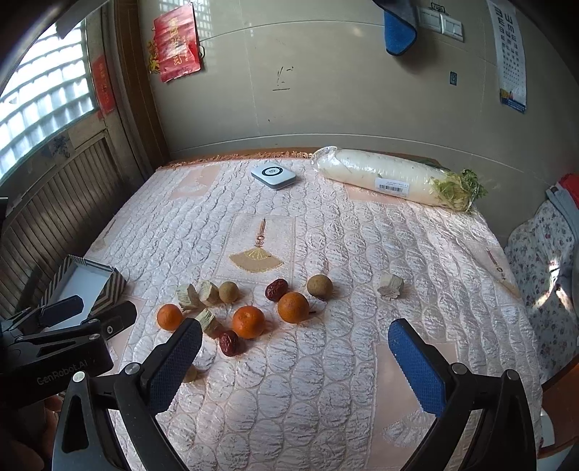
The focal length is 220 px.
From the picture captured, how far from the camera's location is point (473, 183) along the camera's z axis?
0.284m

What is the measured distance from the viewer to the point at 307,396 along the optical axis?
17.9 centimetres

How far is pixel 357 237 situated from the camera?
0.310 metres

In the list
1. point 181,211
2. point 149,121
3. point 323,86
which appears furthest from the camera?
point 149,121

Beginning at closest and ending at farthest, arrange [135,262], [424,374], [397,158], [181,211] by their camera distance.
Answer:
[424,374], [135,262], [397,158], [181,211]

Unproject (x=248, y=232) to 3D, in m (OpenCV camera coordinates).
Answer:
(-0.065, -0.038, 0.335)

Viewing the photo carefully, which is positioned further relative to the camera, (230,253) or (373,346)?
(230,253)

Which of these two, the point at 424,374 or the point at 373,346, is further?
the point at 373,346

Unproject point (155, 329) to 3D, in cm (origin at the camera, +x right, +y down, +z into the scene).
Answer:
(-16.9, 8.9, 23.1)

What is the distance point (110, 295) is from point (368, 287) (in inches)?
14.11

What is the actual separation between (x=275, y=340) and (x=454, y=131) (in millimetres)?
845

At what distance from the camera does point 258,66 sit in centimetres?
48.3

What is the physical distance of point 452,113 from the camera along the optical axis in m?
0.485

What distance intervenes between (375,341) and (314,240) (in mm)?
161

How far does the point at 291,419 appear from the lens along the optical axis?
164 mm

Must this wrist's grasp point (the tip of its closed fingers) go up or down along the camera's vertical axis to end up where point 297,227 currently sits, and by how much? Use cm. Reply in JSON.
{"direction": "up", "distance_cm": 8.1}

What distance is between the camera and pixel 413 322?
215 mm

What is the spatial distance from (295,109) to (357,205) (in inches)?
17.72

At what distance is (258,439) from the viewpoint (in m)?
0.152

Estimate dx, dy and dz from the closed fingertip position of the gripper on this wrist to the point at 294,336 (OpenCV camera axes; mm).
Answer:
(3, 46, 94)

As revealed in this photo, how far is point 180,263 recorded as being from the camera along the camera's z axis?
11.89 inches

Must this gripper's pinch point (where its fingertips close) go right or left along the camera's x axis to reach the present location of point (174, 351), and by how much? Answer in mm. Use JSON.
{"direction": "left", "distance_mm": 50}

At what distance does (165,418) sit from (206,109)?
810 mm

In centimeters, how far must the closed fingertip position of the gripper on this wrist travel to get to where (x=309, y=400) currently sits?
10.9

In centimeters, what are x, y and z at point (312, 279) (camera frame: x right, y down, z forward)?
(2.4, 2.4, 24.4)

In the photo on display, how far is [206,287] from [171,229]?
7.15 inches

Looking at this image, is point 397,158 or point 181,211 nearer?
point 397,158
